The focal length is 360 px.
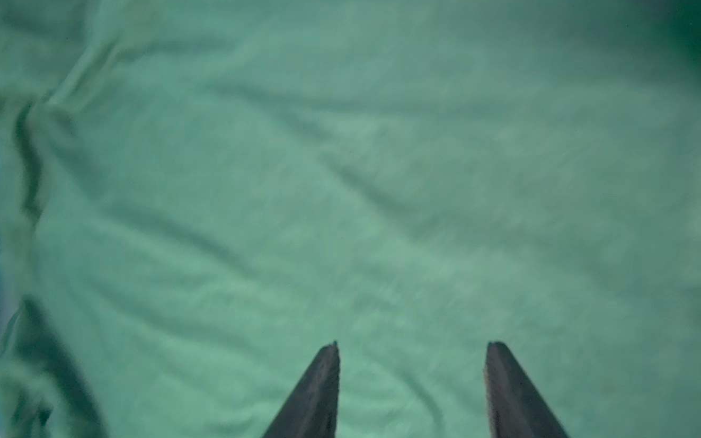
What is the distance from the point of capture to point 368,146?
22.3 centimetres

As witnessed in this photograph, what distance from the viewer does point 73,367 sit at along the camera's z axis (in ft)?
1.559

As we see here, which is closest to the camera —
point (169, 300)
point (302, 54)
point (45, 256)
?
point (302, 54)

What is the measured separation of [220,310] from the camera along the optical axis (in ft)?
1.073

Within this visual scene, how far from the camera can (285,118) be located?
253mm

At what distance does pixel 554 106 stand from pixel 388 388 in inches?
7.72

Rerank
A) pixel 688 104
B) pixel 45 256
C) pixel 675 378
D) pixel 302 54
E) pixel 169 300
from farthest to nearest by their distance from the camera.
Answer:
1. pixel 45 256
2. pixel 169 300
3. pixel 302 54
4. pixel 675 378
5. pixel 688 104

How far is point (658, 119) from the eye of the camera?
14.2cm

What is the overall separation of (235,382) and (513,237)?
258 millimetres

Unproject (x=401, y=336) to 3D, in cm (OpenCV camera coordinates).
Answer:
(3.5, 6.9, 23.9)

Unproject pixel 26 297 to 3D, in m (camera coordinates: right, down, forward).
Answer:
(-0.376, 0.081, 0.508)

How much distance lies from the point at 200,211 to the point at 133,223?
0.093m

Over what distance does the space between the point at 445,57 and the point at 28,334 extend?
1.840ft

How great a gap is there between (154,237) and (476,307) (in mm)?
287

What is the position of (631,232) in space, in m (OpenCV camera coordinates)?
(0.138, 0.007, 0.158)

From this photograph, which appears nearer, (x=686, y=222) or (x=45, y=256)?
(x=686, y=222)

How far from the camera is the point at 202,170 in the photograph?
307 millimetres

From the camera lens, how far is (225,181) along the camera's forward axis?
29.5cm

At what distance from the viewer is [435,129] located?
0.650ft

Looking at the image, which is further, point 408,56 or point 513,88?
point 408,56

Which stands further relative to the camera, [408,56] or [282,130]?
[282,130]

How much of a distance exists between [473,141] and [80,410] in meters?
0.521

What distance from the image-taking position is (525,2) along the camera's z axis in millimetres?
160
